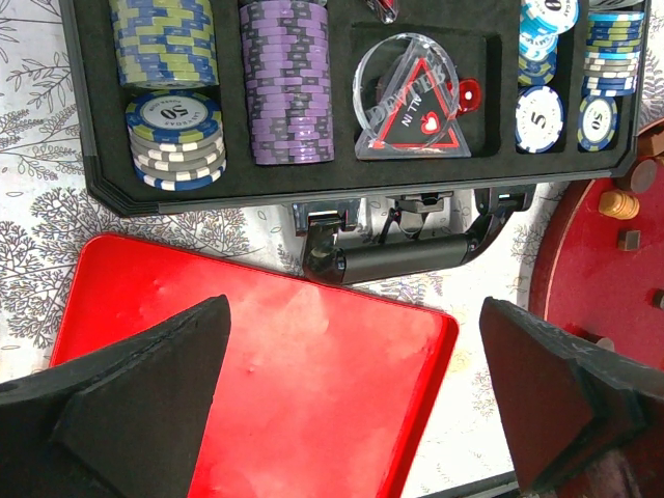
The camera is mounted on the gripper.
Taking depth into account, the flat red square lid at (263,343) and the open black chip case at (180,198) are 12 centimetres apart.
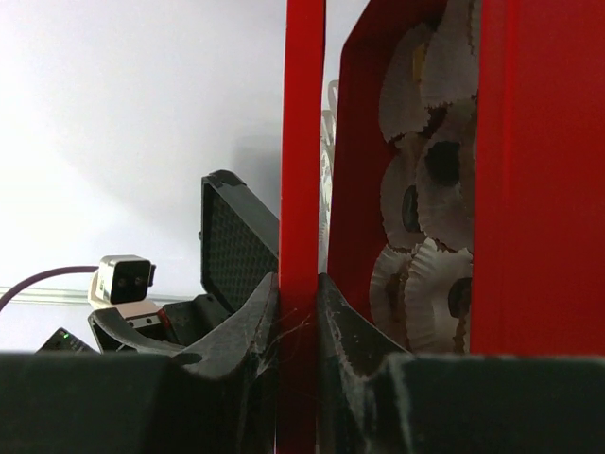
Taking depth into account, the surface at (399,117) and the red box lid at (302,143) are 22 centimetres apart.
